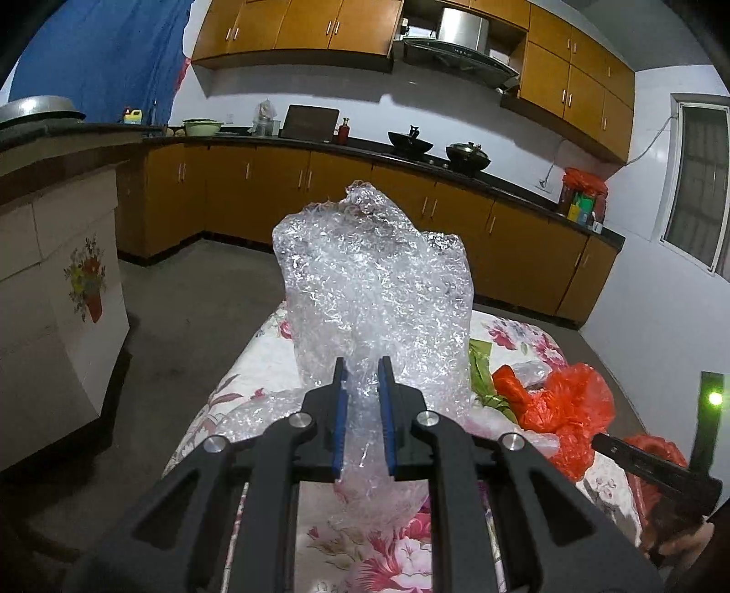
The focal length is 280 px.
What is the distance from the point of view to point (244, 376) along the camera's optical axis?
0.29m

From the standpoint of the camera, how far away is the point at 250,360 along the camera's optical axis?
1.043 ft

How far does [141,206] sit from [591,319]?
10.540 feet

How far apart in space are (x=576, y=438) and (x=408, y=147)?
1.80 m

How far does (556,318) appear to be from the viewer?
1864mm

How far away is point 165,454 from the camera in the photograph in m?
0.55

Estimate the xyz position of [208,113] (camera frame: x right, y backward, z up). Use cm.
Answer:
(-142.3, -186.6, 169.2)

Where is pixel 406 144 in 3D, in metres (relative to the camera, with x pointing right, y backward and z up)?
(0.278, -1.604, 0.992)

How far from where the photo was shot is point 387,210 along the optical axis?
162 mm

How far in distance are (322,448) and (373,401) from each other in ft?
0.17

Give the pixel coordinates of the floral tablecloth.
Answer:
(402, 556)

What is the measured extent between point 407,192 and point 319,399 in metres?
1.64

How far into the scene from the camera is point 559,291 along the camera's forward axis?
170.1cm

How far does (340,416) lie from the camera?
0.279 ft

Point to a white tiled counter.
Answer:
[59, 292]

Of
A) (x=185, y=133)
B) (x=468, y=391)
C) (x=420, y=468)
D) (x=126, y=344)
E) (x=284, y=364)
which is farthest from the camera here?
(x=185, y=133)

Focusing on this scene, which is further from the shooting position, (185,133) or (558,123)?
(185,133)

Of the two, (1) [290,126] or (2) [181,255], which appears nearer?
(2) [181,255]

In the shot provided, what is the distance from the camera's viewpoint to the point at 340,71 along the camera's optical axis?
167.2 cm
